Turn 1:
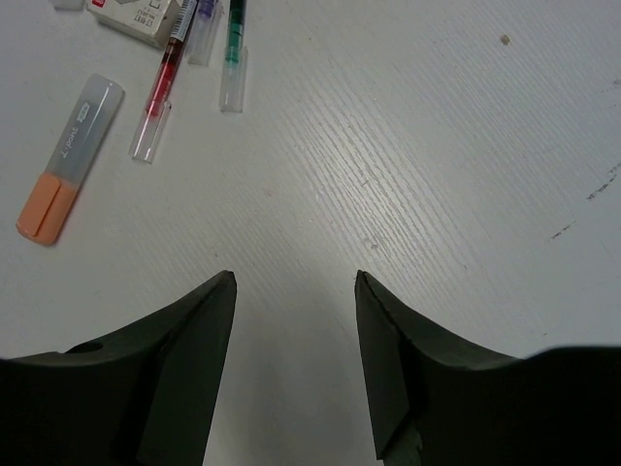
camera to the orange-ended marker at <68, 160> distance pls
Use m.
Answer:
0.246 metres.
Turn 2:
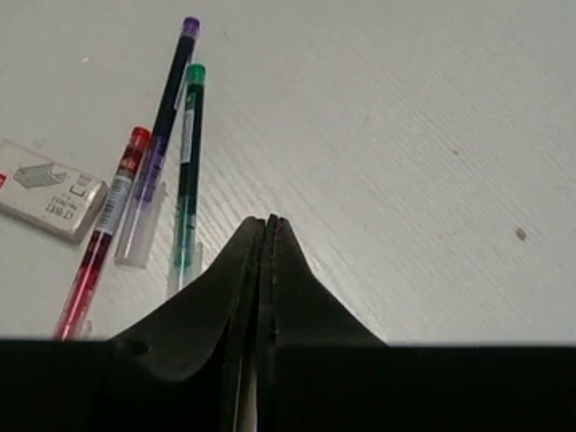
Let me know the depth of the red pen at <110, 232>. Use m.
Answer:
0.304 metres.
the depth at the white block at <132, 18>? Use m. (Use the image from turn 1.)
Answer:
0.246 metres.
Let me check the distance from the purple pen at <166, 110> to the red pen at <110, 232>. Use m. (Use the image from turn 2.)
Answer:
0.072 metres.
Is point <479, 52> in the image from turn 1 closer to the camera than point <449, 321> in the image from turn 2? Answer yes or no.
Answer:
Yes.
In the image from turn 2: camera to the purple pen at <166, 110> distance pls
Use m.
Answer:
0.330 metres.
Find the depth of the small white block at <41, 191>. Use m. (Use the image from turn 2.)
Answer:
0.298 metres.
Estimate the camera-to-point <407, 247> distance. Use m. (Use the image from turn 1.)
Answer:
0.239 metres.
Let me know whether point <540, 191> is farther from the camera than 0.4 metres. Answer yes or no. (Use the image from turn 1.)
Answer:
No.
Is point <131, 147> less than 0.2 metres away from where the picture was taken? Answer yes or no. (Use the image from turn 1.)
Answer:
No.
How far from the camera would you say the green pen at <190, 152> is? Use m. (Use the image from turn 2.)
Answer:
0.322 metres.
